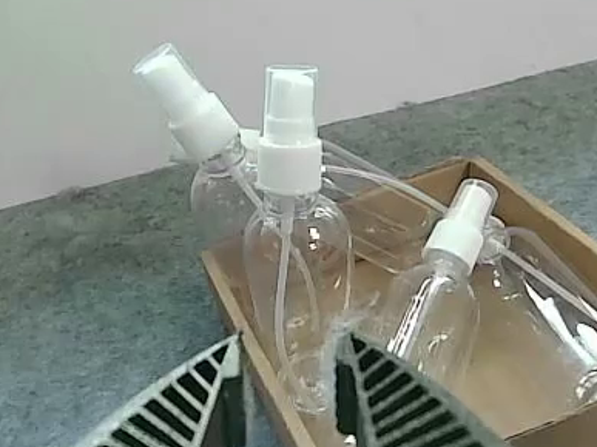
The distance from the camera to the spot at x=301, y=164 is 0.251 m.
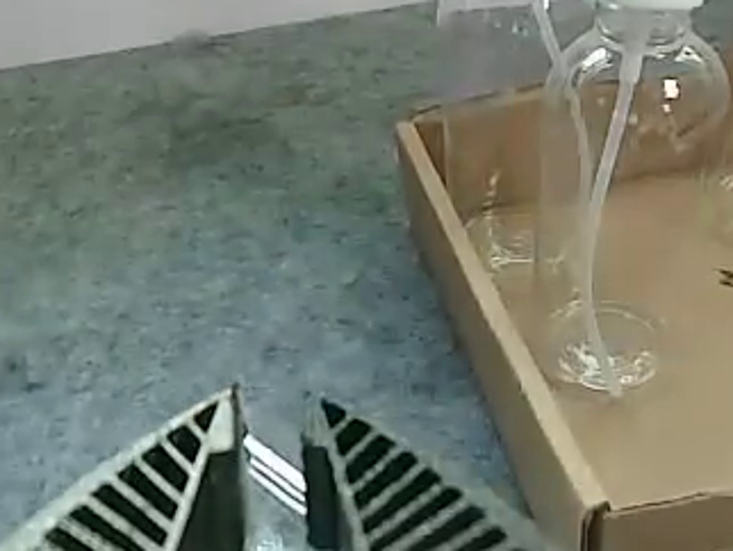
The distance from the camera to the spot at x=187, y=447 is 0.120 m.
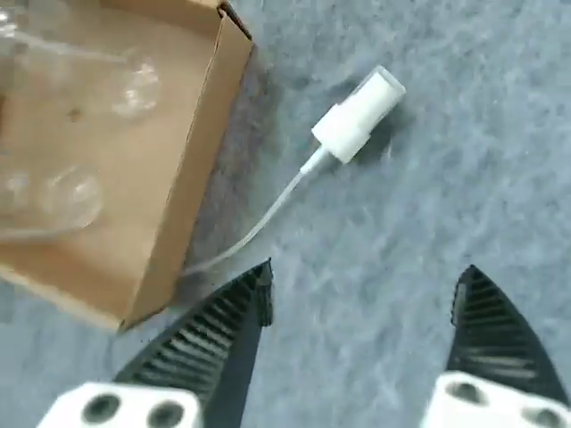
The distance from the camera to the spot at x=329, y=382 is 0.207 m.
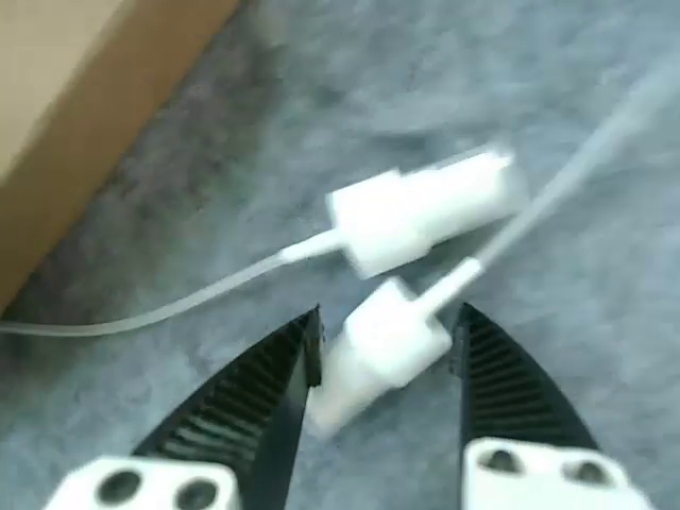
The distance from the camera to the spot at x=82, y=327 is 0.130 m.
